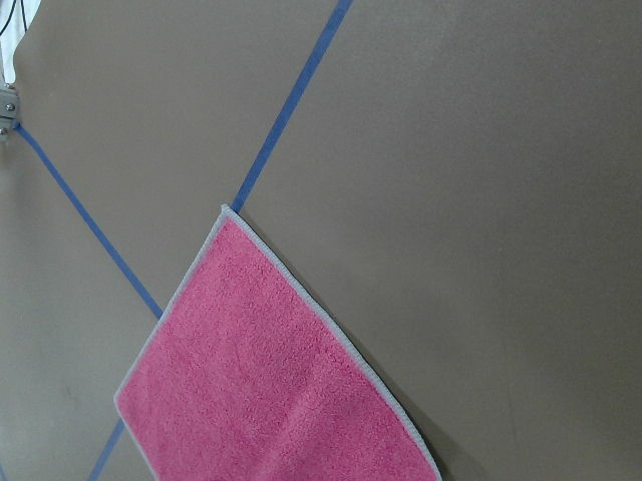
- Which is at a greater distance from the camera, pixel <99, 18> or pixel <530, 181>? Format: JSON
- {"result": "pixel <99, 18>"}
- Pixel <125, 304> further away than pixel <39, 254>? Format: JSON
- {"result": false}
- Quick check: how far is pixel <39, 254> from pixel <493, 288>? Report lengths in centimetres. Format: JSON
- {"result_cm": 51.1}
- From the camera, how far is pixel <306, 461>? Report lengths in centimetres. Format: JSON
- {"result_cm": 31.1}
